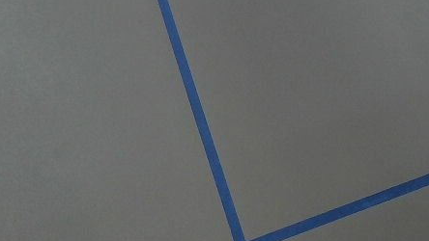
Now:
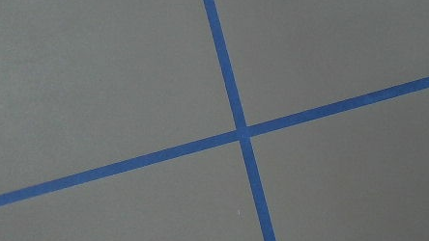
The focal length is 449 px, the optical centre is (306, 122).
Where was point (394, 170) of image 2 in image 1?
out of view
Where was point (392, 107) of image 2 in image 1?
[390, 210]
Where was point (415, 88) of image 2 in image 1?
[411, 188]
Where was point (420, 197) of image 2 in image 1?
out of view
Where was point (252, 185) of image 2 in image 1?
out of view
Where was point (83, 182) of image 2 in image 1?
out of view
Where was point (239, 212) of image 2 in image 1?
out of view
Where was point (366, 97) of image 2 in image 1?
[363, 202]
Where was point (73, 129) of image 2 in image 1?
out of view
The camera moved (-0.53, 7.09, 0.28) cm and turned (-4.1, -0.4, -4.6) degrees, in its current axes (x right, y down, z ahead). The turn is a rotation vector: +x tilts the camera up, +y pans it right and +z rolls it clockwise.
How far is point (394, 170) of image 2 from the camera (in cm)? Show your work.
In image 1: out of view, so can't triangulate
Estimated depth ≈ 40.5 cm
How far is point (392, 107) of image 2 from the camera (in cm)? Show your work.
In image 1: (390, 210)
Lens distortion: small
Corrected for the turn = (390, 210) rotated by (4.1, 0.4, 4.6) degrees = (386, 184)
Shift in y = 184 − 107 = 77 px
Pixels from centre = 184 − 122 = 62 px
Depth = (focal length × move down − pixels from centre × move ahead) / shift = (449 × 7.09 − 62 × 0.28) / 77 = (3183.41 − 17.36) / 77 = 3166.05 / 77 = 41.1 cm
